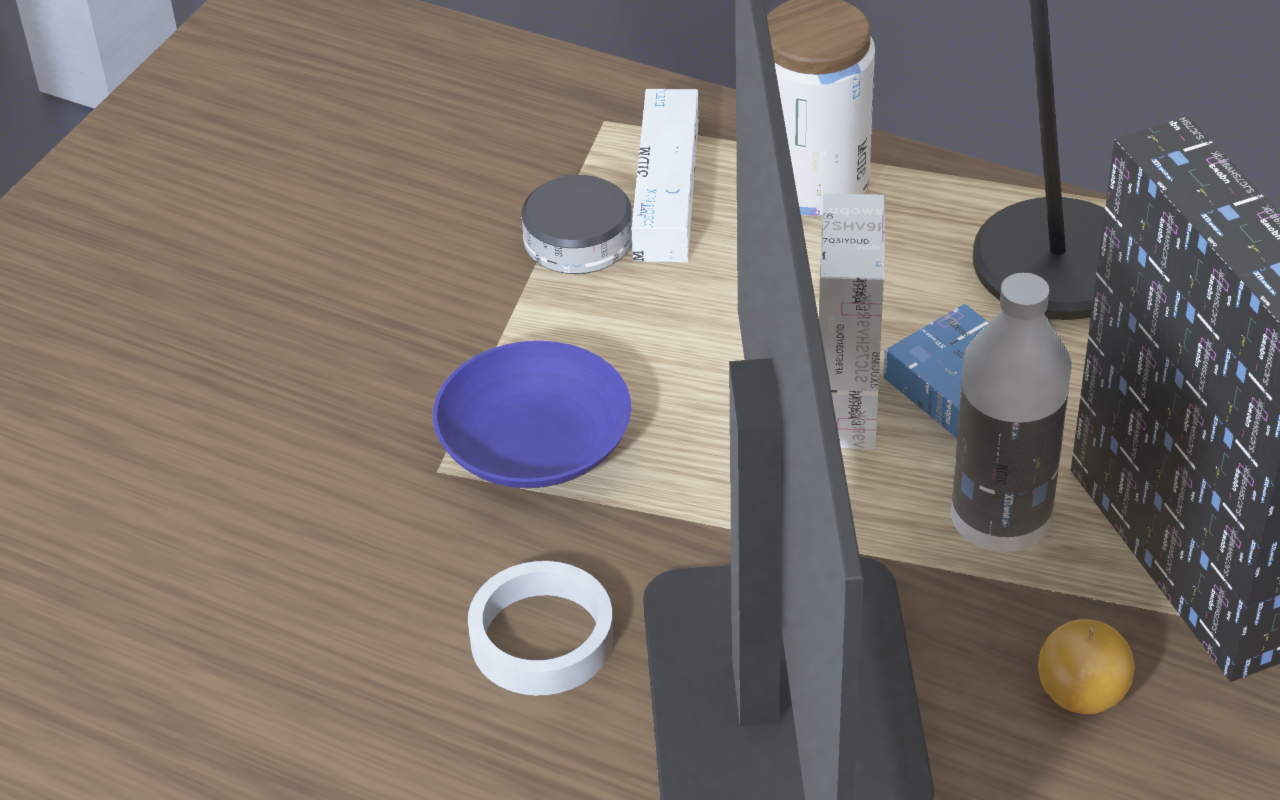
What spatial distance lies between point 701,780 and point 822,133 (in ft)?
1.820

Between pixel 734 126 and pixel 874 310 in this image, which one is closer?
pixel 874 310

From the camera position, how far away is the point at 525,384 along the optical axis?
1.779 metres

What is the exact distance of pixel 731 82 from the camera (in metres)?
3.191

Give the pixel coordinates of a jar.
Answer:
(825, 95)

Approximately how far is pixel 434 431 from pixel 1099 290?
0.489 m

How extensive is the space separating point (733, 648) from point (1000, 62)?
70.42 inches

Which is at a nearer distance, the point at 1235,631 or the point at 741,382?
the point at 741,382

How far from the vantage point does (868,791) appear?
4.973ft

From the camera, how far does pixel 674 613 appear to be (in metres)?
1.623

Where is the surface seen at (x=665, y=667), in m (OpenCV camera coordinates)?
(0.017, 0.174, 1.591)

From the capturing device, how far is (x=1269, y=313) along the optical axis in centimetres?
139.1

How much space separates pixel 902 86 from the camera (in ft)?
10.411

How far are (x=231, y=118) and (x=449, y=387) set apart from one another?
16.19 inches

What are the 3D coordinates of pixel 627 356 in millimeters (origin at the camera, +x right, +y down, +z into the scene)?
(-9, -32, 1812)

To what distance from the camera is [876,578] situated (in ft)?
5.375

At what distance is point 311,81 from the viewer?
2.061 meters

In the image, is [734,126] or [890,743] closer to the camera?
[890,743]
